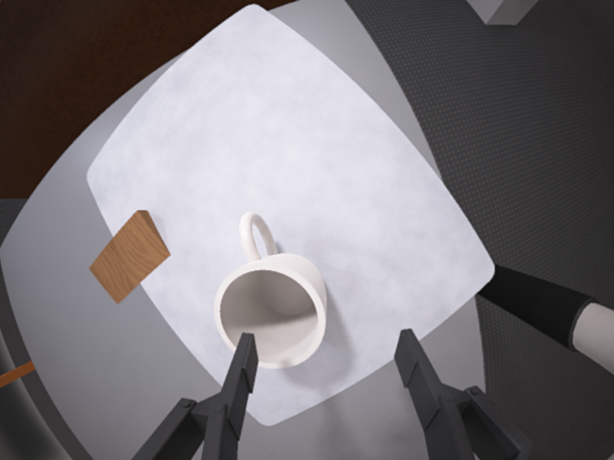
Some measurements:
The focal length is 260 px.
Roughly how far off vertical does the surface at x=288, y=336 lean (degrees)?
around 3 deg
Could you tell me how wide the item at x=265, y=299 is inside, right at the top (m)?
around 0.074 metres
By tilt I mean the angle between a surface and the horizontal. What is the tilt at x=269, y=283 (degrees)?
around 0 deg
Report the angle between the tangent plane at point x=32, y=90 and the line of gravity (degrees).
around 0 deg
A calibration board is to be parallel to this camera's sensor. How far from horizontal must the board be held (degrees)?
around 7 deg
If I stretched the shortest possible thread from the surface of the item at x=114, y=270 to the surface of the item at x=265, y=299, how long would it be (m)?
around 0.115 metres
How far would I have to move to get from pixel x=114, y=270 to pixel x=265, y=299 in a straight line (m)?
around 0.225 metres
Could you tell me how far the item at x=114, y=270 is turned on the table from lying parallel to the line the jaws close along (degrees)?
around 33 deg
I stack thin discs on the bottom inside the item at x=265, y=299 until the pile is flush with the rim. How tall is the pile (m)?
around 0.091 metres
